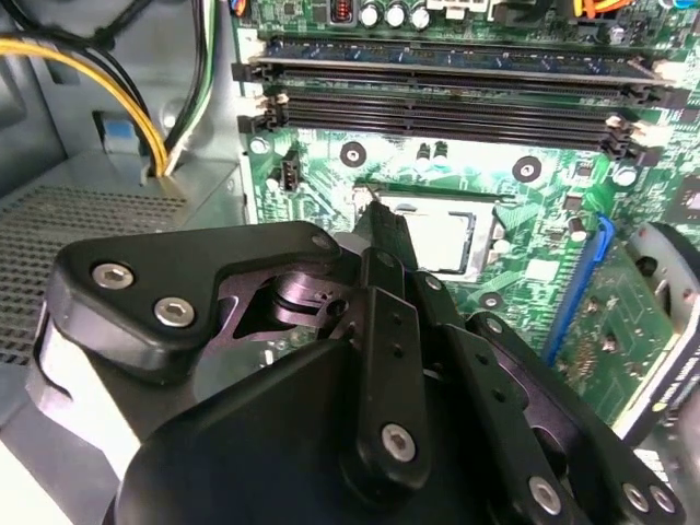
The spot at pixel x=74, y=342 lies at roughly 6.8 centimetres from the camera.
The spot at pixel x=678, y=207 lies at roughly 18.1 centimetres from the camera.
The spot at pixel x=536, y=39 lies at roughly 15.4 centimetres from the camera.
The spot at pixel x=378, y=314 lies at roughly 9.4 centimetres from the camera.
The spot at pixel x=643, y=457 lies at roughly 25.4 centimetres from the camera.
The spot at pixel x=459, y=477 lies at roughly 7.3 centimetres from the camera.
